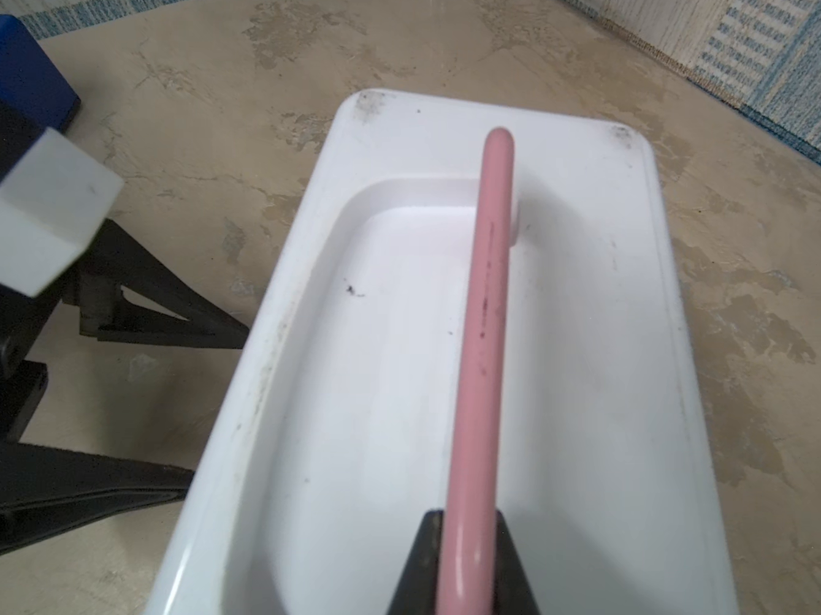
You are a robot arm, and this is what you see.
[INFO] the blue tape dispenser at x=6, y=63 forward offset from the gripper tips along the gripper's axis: 27 cm.
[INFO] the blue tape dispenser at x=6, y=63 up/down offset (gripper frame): Up 10 cm.
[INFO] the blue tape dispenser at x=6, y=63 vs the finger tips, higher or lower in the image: Higher.
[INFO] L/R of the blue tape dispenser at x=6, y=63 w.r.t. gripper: Left.
